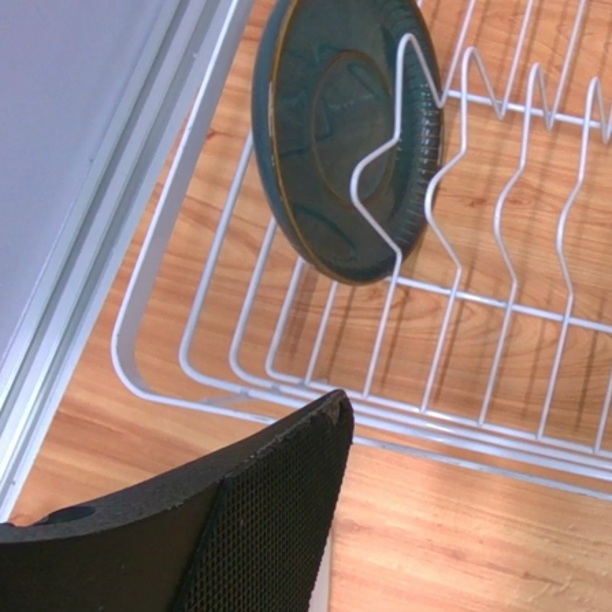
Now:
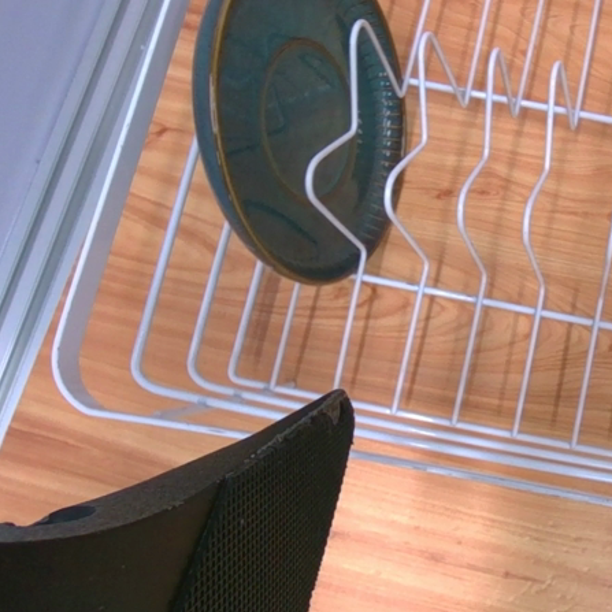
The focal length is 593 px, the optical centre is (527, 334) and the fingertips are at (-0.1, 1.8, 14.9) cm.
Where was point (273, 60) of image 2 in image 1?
[325, 70]
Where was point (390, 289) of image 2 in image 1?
[423, 292]
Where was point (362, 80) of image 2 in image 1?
[405, 90]
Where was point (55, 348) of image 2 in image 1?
[114, 334]
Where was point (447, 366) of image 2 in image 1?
[475, 368]
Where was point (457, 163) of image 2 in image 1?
[491, 173]
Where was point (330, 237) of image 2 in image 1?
[368, 240]
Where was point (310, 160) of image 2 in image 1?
[356, 165]
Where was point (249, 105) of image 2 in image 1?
[301, 112]
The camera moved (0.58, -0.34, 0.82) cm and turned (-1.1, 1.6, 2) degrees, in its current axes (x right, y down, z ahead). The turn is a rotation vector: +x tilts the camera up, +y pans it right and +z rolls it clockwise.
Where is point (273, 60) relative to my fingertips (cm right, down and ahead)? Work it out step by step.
Same point in image 1: (325, 70)
Lens distortion: small
Without the rotation = (325, 70) rotated by (1.1, -1.6, -2) degrees = (295, 61)
Disparity in x = 295 - 273 = 22 px
Pixels from centre = 295 - 527 = -232 px
Depth = (focal length * move right - pixels from centre * move ahead) / disparity = (593 * 0.58 - (-232) * 0.82) / 22 = (343.94 - (-190.24)) / 22 = 534.18 / 22 = 24.3 cm
Right of the camera = (x - centre x) * depth / focal length = (273 - 527) * 24.3 / 593 = -10.4 cm
Down from the camera = (y - centre y) * depth / focal length = (60 - 334) * 24.3 / 593 = -11.2 cm
From the fingertips = (right, down, depth) - fingertips = (-10.4, -11.2, 24.3) - (-0.1, 1.8, 14.9) = (-10.3, -13.0, 9.4) cm
Between the fingers? no
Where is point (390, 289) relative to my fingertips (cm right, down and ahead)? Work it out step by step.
Same point in image 1: (423, 292)
Lens distortion: small
Without the rotation = (423, 292) rotated by (1.1, -1.6, -2) degrees = (404, 284)
Disparity in x = 404 - 390 = 14 px
Pixels from centre = 404 - 527 = -123 px
Depth = (focal length * move right - pixels from centre * move ahead) / disparity = (593 * 0.58 - (-123) * 0.82) / 14 = (343.94 - (-100.86)) / 14 = 444.8 / 14 = 31.8 cm
Right of the camera = (x - centre x) * depth / focal length = (390 - 527) * 31.8 / 593 = -7.3 cm
Down from the camera = (y - centre y) * depth / focal length = (289 - 334) * 31.8 / 593 = -2.4 cm
From the fingertips = (right, down, depth) - fingertips = (-7.3, -2.4, 31.8) - (-0.1, 1.8, 14.9) = (-7.2, -4.2, 16.9) cm
Between the fingers? no
